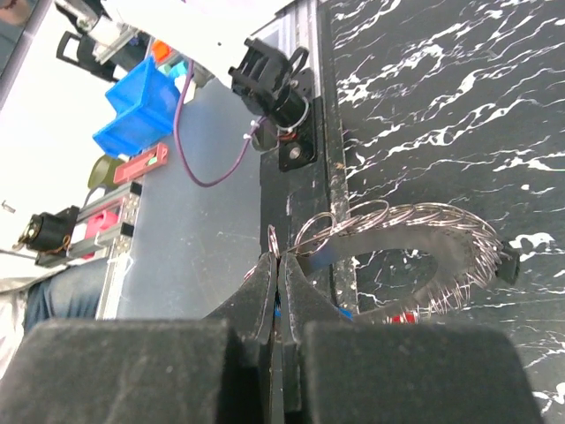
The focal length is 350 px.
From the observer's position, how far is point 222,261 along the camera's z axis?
0.579 m

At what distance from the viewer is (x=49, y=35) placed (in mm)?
2349

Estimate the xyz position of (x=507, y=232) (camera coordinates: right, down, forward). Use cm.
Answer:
(22.5, 1.7, 34.5)

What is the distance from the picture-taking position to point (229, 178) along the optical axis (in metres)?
0.647

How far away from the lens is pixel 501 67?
0.409m

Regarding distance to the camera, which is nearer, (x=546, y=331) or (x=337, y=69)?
(x=546, y=331)

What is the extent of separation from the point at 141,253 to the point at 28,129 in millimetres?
2073

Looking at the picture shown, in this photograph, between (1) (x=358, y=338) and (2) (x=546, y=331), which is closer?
(1) (x=358, y=338)

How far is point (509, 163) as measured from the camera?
36.6 centimetres

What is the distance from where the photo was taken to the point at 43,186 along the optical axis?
2225 mm

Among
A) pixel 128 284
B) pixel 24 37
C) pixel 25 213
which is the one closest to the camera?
pixel 128 284

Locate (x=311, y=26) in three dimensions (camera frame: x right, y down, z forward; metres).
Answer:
(0.055, -0.368, 0.669)

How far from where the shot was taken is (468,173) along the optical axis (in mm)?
388

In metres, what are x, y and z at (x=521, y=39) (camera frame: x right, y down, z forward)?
(0.283, -0.209, 0.406)

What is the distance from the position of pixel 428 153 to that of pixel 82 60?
1.697 meters

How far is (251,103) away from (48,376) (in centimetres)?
51.4

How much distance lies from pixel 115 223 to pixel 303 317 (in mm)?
872

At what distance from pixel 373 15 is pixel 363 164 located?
0.282 meters

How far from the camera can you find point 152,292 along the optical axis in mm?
668

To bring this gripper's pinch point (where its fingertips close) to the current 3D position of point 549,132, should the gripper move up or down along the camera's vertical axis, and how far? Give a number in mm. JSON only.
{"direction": "up", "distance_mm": 105}

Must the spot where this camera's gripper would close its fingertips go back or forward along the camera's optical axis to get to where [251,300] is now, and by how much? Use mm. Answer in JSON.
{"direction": "back", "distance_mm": 58}

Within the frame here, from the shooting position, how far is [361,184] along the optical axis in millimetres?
469

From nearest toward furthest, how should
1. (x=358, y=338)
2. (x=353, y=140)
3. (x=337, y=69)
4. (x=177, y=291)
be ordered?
(x=358, y=338), (x=353, y=140), (x=337, y=69), (x=177, y=291)

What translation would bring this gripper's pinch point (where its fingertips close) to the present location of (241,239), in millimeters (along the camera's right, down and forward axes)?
(-67, 20, 420)

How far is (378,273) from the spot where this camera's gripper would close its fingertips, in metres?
0.289

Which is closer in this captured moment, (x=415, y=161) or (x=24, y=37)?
(x=415, y=161)

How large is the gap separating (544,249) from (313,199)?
0.282 m
